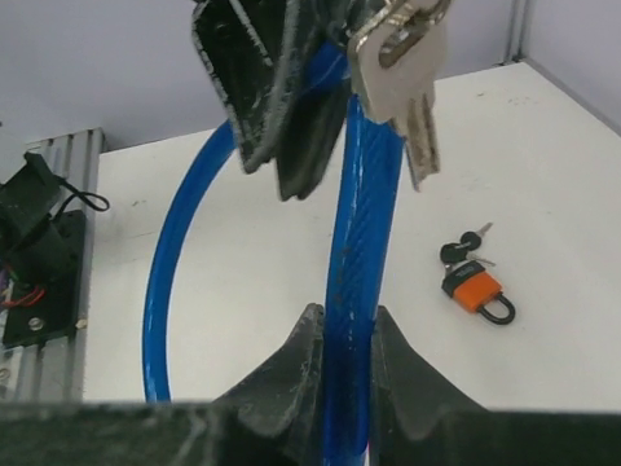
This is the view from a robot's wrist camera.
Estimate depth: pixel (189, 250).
59.5 centimeters.
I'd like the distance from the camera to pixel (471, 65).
90.8 centimeters.
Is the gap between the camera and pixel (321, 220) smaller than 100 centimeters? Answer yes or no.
Yes.
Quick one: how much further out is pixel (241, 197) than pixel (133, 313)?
12.0 centimeters.
